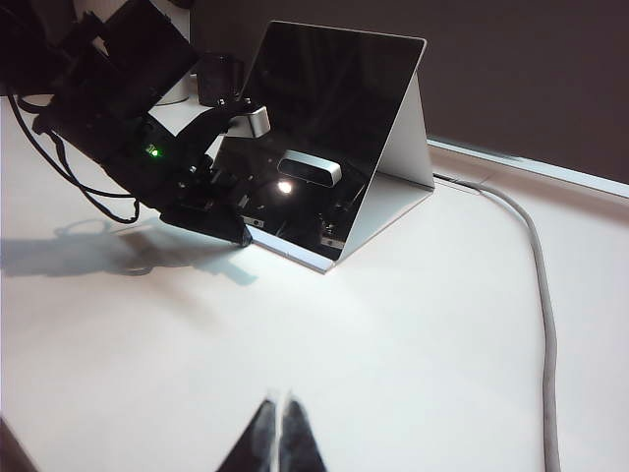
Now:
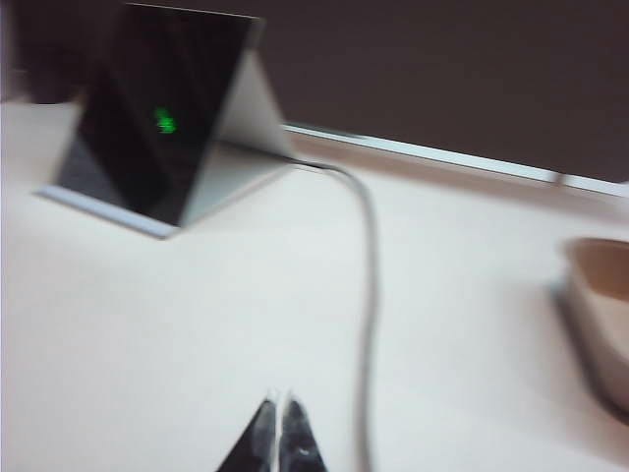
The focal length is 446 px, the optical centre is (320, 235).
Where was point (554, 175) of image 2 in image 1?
out of view
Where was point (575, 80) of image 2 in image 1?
out of view
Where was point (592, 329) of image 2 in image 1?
out of view
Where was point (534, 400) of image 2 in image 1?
out of view
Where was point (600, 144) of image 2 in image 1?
out of view
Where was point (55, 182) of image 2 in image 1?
hidden
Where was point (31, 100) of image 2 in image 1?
[197, 103]
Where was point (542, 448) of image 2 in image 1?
out of view
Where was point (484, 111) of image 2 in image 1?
out of view
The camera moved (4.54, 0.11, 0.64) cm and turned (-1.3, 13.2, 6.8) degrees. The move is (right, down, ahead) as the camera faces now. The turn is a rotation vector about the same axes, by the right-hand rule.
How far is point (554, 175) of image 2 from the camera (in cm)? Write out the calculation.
Match in image 1: out of view, so can't triangulate
Estimated depth ≈ 64.0 cm
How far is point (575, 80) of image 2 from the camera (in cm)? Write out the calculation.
Match in image 1: out of view, so can't triangulate
Estimated depth ≈ 56.6 cm
